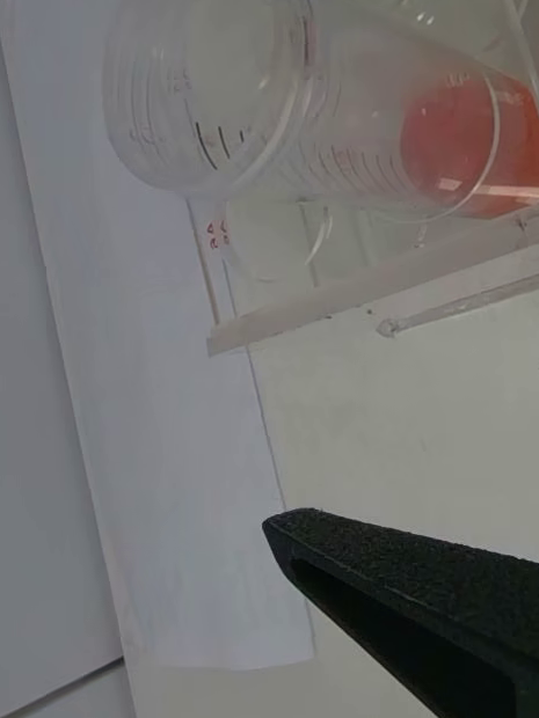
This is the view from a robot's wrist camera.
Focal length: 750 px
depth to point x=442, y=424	21.3 centimeters
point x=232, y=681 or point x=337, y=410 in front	Point x=337, y=410
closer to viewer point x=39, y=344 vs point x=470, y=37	Point x=470, y=37
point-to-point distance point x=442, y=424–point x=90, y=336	16.5 centimeters
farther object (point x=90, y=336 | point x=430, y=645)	Point x=90, y=336
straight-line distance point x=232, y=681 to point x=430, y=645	22.0 centimeters
